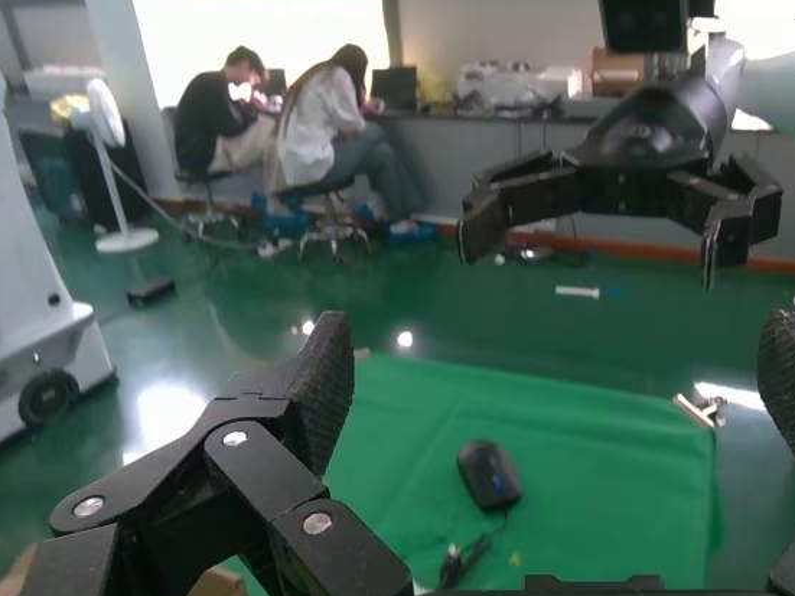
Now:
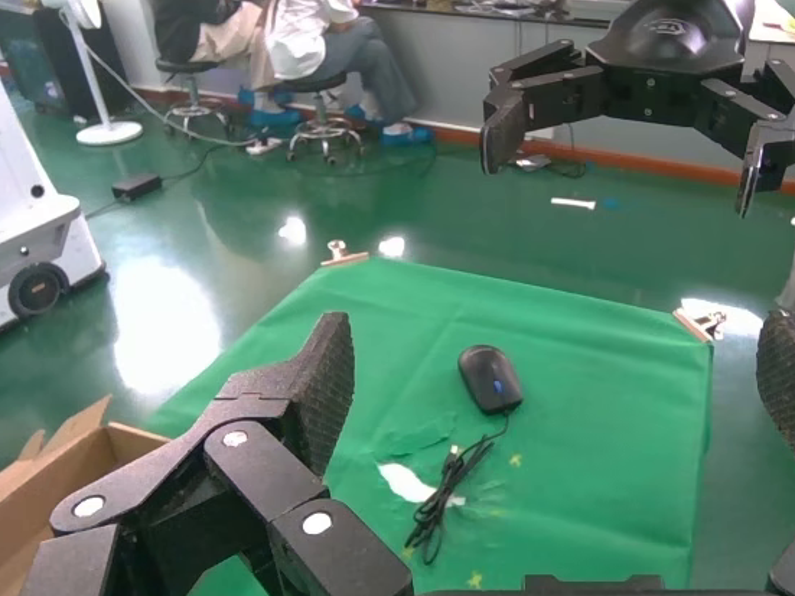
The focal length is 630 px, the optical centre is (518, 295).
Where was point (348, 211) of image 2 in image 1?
[356, 308]
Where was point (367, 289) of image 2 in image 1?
[369, 385]
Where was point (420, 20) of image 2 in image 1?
[424, 125]
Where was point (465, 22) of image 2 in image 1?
[466, 125]
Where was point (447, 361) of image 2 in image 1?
[446, 457]
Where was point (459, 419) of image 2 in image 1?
[457, 517]
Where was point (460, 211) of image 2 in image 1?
[467, 304]
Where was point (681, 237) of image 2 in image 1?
[687, 321]
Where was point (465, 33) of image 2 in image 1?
[466, 135]
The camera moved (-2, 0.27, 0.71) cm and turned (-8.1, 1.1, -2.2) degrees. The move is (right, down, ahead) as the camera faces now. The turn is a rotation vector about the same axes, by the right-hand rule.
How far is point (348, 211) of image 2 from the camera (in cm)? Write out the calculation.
Match in image 1: (356, 308)
Lens distortion: small
With the camera's turn undone = (356, 308) rotated by (8.1, -1.1, 2.2) degrees = (343, 212)
Disparity in x = 343 - 348 = -5 px, too small to triangulate
Depth ~ 256.1 cm
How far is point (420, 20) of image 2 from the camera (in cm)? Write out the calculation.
Match in image 1: (424, 125)
Lens distortion: small
With the camera's turn undone = (424, 125) rotated by (8.1, -1.1, 2.2) degrees = (415, 20)
Disparity in x = 415 - 420 = -5 px, too small to triangulate
Depth ~ 309.5 cm
